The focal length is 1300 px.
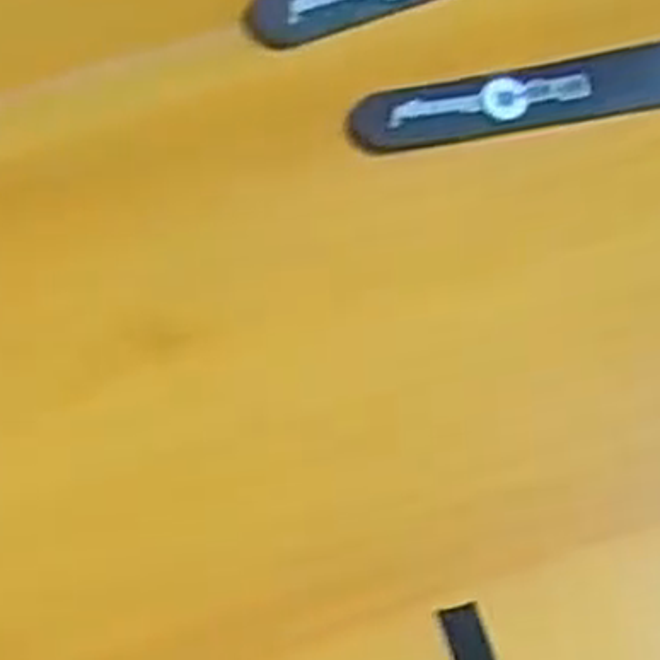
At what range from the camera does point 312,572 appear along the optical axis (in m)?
0.340

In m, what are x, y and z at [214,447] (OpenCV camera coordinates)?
(-0.031, 0.032, 0.349)

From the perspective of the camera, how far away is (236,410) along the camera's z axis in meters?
0.352

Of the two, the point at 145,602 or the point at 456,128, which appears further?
the point at 456,128

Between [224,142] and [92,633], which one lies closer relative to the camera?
[92,633]

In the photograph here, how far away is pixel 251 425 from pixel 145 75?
0.107m

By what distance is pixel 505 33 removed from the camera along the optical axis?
39.3 cm

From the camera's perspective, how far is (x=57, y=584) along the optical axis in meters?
0.335

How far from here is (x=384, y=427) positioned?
13.76 inches

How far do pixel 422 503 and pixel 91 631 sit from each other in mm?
93

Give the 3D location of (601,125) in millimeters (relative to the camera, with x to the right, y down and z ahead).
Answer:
(77, -58, 380)

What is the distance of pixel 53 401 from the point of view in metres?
0.347

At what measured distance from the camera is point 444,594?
1.099ft

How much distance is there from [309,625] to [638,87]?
18.1cm

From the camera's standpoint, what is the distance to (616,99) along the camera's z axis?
0.384 metres

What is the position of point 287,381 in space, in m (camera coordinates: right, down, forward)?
(-0.012, 0.014, 0.354)

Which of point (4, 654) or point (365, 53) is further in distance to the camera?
point (365, 53)

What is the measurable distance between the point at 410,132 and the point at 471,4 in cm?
4.7

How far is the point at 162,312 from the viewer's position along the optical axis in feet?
1.172

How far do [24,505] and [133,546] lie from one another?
0.101ft

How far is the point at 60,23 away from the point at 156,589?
0.186 metres
